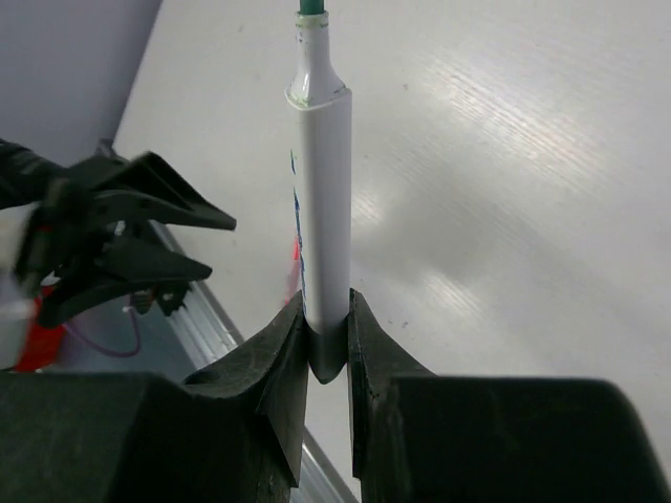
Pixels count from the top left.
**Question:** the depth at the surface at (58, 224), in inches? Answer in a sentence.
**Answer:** The surface at (58, 224) appears at a camera distance of 9 in.

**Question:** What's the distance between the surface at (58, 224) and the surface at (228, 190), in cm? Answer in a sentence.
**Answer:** The distance of the surface at (58, 224) from the surface at (228, 190) is about 34 cm.

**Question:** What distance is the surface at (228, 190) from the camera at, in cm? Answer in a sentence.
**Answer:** The surface at (228, 190) is at a depth of 55 cm.

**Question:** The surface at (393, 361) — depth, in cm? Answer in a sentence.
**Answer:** The estimated depth of the surface at (393, 361) from the camera is 9 cm.

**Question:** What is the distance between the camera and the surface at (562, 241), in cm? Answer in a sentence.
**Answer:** From the viewpoint of this photo, the surface at (562, 241) is 31 cm away.

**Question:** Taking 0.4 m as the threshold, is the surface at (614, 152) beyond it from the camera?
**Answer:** no

